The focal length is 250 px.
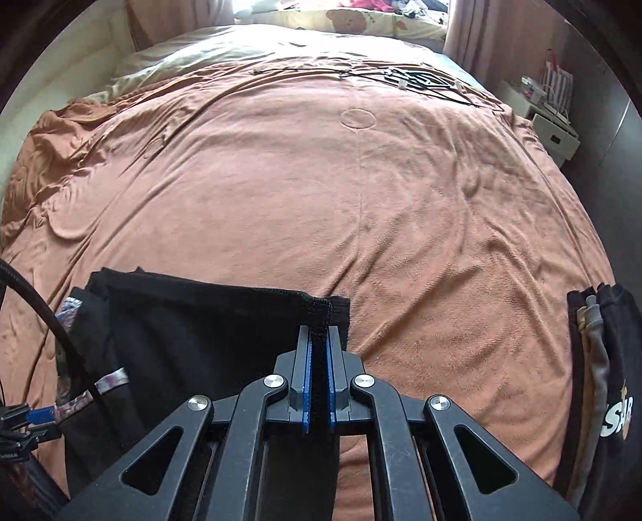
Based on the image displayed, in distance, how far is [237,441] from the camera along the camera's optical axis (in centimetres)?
5.5

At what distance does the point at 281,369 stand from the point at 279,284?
14.7cm

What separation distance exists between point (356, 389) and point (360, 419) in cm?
1.2

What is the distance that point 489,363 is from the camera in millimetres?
193

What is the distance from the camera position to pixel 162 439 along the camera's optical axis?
52mm

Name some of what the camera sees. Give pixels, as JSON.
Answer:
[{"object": "black garment", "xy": [200, 332]}]

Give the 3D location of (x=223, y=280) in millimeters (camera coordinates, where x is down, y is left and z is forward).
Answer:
(10, 99, 245)

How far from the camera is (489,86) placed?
0.850 metres

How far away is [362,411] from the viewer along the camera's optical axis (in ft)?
0.250

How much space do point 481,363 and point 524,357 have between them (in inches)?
2.32

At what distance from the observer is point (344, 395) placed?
82mm

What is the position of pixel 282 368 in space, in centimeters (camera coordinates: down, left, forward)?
(4.1, 1.5, 9.8)

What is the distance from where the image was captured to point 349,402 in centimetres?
8.1

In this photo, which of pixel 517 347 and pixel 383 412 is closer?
pixel 383 412

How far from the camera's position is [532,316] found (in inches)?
8.26

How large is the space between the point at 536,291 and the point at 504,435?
0.567ft

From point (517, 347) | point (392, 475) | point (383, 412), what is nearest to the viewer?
point (392, 475)
